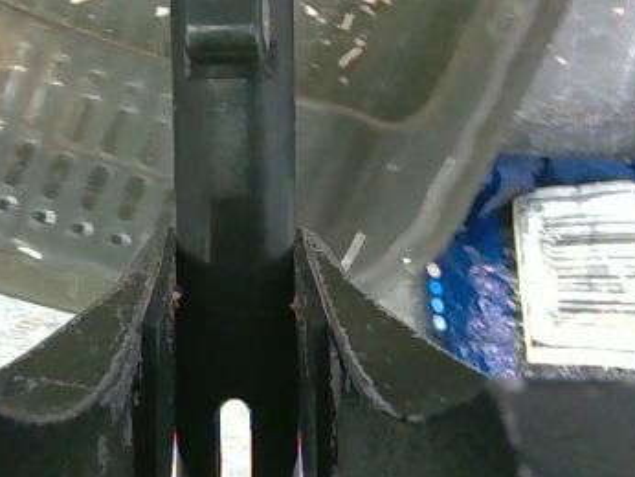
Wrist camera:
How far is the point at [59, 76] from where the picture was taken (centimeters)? 18 centimeters
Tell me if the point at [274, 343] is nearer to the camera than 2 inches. no
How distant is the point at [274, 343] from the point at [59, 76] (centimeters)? 9 centimeters
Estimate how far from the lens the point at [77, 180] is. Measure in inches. 7 inches
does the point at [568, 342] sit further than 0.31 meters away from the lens no
